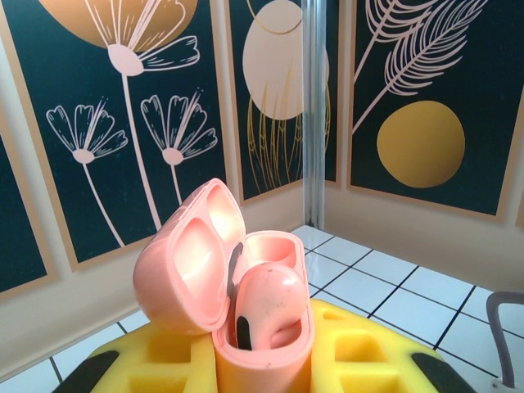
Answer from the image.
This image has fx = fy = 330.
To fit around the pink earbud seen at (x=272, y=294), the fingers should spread 0.6 inches.
